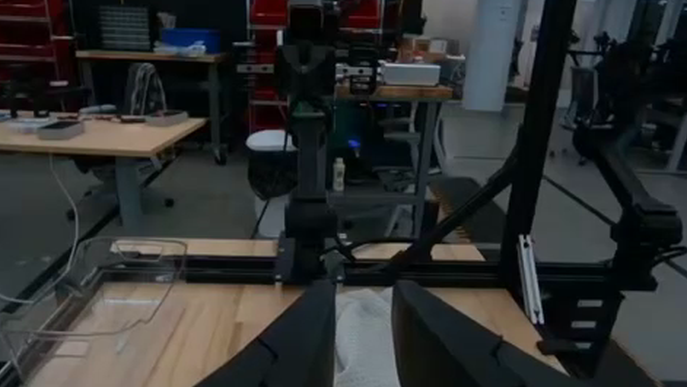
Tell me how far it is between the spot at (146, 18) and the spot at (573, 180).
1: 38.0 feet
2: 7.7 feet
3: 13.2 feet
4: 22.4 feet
3: 13.2 feet
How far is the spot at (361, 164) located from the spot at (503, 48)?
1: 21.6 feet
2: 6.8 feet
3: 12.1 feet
3: 12.1 feet
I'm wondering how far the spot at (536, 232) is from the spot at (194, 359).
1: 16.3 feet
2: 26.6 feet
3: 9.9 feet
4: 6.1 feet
3: 9.9 feet
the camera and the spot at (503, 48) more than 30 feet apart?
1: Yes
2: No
2: No
